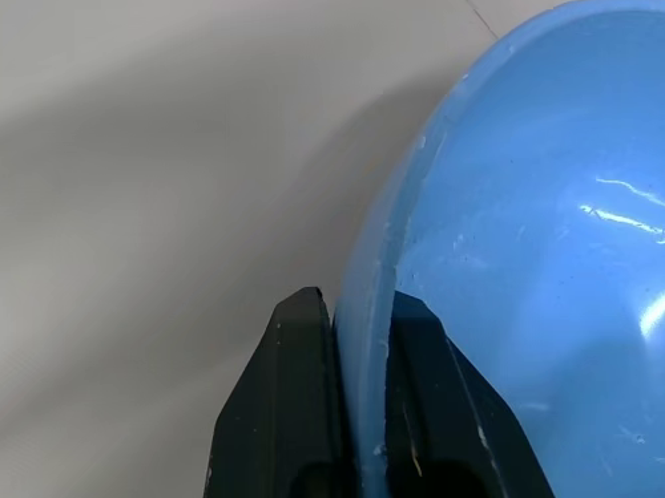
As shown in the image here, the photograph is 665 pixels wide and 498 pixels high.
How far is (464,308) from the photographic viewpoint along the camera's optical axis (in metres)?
0.127

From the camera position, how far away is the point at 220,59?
13.9cm

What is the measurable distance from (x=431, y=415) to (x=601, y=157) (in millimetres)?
97

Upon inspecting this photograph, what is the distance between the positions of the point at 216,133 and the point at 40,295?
0.188ft

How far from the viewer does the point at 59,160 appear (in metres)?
0.115

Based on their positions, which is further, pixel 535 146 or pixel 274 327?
pixel 535 146

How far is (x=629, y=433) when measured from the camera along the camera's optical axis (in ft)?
0.461

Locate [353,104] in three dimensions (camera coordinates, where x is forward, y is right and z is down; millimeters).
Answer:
(154, 6, -42)

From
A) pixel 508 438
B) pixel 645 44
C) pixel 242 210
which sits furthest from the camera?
pixel 242 210

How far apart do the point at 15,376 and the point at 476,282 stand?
10.3 cm

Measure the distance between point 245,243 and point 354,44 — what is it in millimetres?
74

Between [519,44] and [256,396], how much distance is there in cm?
6.0

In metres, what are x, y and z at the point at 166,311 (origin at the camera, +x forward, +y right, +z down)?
(0.116, -0.037, 0.014)

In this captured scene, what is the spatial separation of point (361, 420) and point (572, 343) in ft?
0.309

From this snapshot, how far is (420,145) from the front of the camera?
0.229ft

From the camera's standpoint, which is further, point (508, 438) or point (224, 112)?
point (224, 112)

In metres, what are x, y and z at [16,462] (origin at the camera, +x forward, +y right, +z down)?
(0.097, -0.061, 0.042)

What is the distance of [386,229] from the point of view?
0.068 m

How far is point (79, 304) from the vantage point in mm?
109

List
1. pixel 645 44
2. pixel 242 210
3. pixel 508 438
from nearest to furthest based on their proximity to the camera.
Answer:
1. pixel 508 438
2. pixel 645 44
3. pixel 242 210

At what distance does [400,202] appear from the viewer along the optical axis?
0.221ft

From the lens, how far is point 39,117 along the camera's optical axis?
0.378ft

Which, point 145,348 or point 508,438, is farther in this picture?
point 145,348
